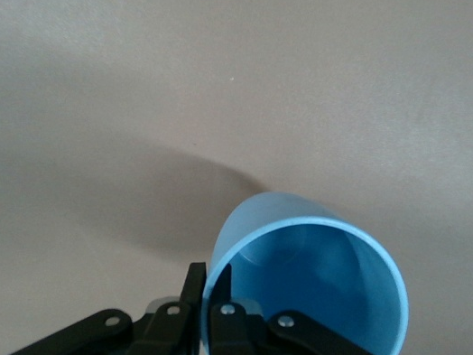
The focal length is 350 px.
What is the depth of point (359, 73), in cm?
22.7
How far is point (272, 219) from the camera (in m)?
0.140
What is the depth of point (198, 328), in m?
0.128
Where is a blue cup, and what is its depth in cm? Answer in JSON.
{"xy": [295, 256], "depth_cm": 23.6}
